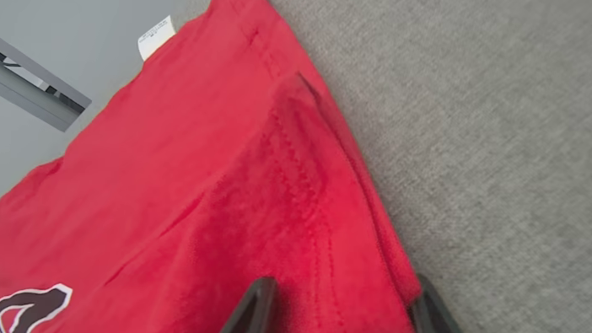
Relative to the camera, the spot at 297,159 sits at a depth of 0.115 metres.
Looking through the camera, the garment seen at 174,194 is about 0.171 metres away.
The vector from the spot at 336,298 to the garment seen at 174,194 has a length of 0.098 metres.
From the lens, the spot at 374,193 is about 0.108 metres away.
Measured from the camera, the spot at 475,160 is 0.100 metres away.
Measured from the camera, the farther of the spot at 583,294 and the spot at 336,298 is the spot at 336,298.
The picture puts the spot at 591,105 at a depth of 0.090 metres.
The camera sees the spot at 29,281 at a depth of 0.212 metres.
